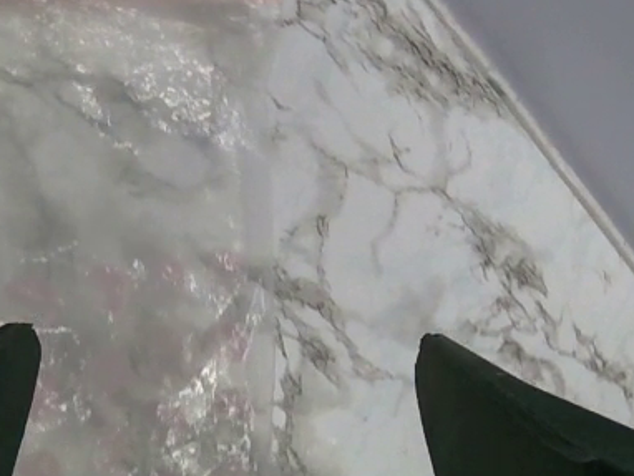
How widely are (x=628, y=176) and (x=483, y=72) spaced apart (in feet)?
0.428

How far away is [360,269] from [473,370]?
296 mm

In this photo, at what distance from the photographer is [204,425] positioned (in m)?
0.366

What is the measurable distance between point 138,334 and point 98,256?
4.8 cm

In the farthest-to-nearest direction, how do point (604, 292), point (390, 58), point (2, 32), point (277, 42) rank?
point (604, 292)
point (390, 58)
point (277, 42)
point (2, 32)

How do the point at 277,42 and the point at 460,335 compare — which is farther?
the point at 460,335

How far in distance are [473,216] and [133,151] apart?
0.239m

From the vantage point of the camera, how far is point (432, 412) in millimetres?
136

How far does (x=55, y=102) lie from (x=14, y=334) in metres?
0.214

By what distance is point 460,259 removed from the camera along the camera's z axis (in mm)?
456

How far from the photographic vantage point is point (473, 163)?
0.456 metres

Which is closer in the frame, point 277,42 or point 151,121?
point 151,121

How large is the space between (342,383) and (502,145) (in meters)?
0.200

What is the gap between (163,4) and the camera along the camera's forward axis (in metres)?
0.338

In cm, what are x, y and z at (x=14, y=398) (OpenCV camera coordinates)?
(-6.2, 3.3, 12.7)

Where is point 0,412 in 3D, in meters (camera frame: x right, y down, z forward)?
(-0.062, 0.034, 0.120)

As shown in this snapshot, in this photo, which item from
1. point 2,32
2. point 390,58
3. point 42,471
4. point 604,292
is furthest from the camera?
point 604,292

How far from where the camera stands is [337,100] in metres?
0.398

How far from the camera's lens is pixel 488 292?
47.1 centimetres

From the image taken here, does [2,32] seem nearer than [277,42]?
Yes

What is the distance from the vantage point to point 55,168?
0.316 meters

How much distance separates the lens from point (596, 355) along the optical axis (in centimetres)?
53.6

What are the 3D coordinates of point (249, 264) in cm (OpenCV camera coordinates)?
(-3.9, 1.5, 37.4)
